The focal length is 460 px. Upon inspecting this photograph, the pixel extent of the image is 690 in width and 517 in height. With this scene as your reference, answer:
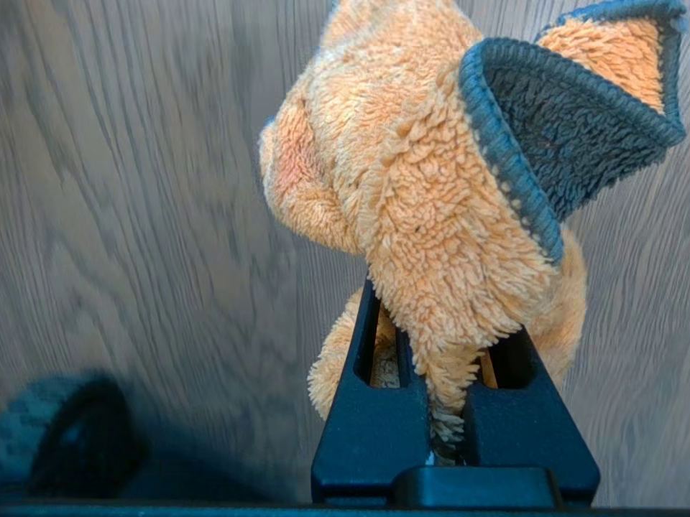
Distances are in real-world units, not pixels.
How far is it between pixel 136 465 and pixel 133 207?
11.91 inches

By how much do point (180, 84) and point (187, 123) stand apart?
0.03 m

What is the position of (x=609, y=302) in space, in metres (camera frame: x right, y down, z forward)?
(0.247, 0.042, 0.408)

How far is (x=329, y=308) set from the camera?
1.493ft

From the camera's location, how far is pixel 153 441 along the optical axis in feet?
1.82

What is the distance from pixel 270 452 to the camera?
0.54 m

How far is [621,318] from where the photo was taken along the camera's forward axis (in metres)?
0.41

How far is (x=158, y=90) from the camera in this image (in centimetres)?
39.9

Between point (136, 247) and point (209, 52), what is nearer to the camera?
point (209, 52)

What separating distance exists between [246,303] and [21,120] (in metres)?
0.25

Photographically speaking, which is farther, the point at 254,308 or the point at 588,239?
the point at 254,308

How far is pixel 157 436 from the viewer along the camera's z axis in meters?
0.55

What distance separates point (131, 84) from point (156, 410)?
345mm

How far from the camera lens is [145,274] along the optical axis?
0.47 metres

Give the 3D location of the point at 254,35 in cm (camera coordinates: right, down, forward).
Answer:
(-7.1, -17.5, 37.0)

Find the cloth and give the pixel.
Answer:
[433,200]

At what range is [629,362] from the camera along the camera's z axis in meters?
0.43
